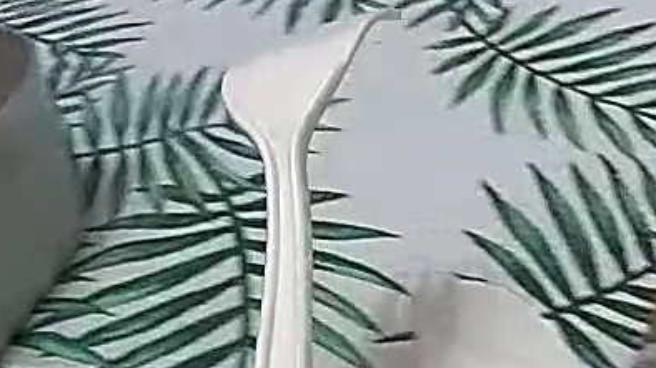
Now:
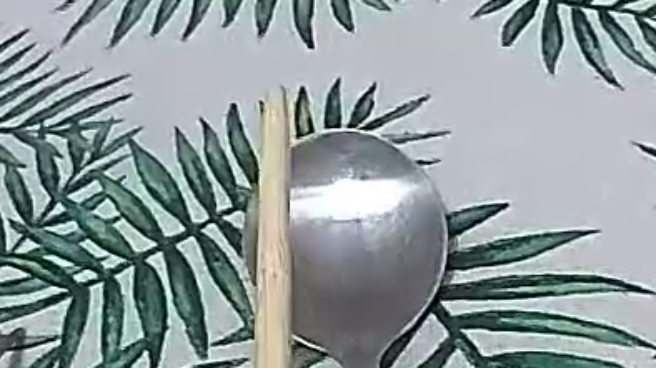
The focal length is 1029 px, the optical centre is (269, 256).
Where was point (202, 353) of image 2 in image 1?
out of view
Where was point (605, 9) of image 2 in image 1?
out of view
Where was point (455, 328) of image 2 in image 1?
out of view
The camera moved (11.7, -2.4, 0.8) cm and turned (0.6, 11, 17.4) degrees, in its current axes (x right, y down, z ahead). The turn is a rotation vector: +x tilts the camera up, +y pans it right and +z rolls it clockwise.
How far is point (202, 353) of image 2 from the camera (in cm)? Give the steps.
In image 1: out of view, so can't triangulate
Estimated depth ≈ 21.6 cm
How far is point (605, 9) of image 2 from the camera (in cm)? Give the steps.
In image 1: out of view, so can't triangulate
Estimated depth ≈ 27.0 cm
